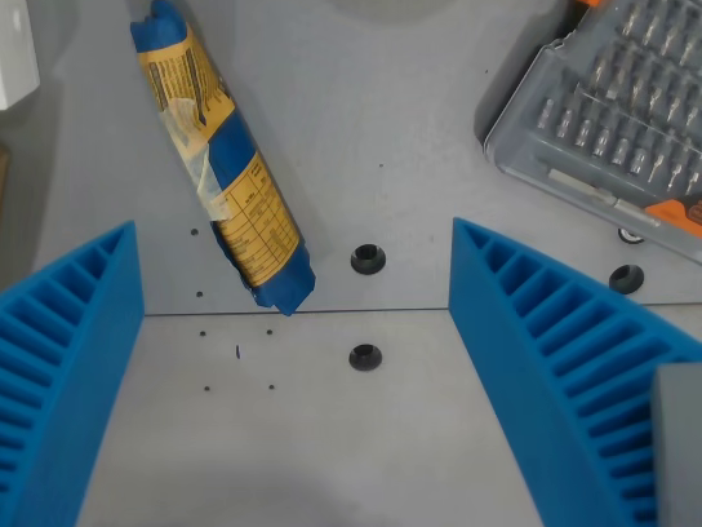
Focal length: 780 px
At its longest, the blue bag at (218, 154) measures roughly one hundred forty-nine millimetres.
